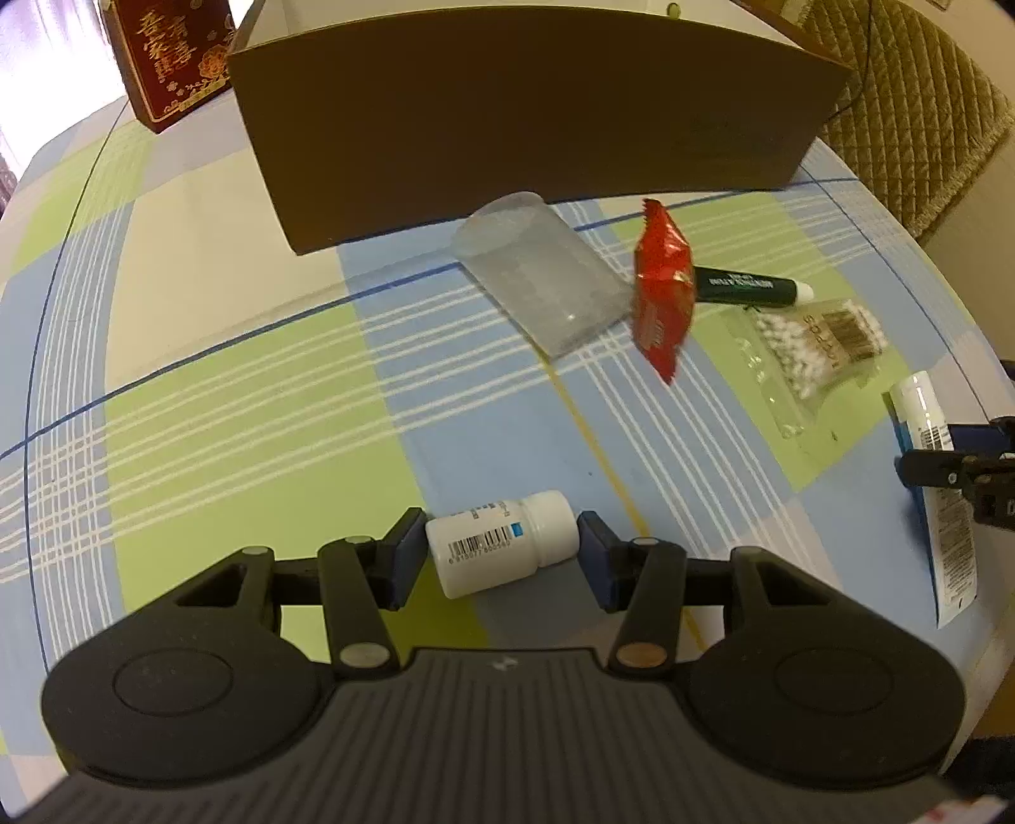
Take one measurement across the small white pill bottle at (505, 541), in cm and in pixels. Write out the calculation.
Actual span ≈ 2.5 cm
Edge pixels: (496, 503), (515, 581)
Span in the image = √((515 − 496)² + (581 − 503)²) = 80 px
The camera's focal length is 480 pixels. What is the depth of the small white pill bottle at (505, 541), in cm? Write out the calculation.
Depth = focal length × actual span / span in the image = 480 × 2.5 / 80 = 15.0 cm
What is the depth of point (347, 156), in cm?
17.2
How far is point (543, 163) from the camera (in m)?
0.21
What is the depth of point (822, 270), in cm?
24.5
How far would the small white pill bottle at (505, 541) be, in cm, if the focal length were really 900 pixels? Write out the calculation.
Depth = focal length × actual span / span in the image = 900 × 2.5 / 80 = 28.1 cm
